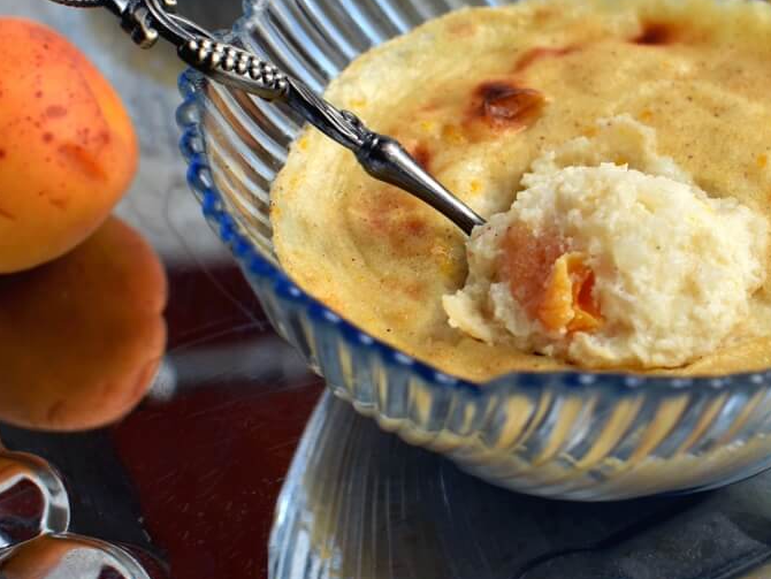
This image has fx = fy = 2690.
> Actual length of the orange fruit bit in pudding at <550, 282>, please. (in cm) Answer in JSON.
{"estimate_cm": 1.8}
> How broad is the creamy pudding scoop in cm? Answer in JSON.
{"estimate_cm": 4.5}
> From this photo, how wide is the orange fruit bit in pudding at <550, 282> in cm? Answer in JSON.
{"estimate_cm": 1.1}
